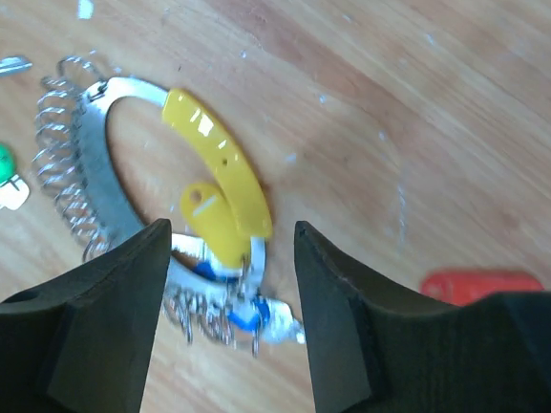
Someone meant to say 'the left one' of the yellow tag @ (207, 224) and the red tag @ (479, 287), as the camera sees them, but said 'the right one' by mistake. Which did they intend, the red tag @ (479, 287) or the yellow tag @ (207, 224)?
The yellow tag
Tap the red tag @ (479, 287) on its side farthest from the yellow tag @ (207, 224). Does it scoot left or right as the camera sees it?
Left
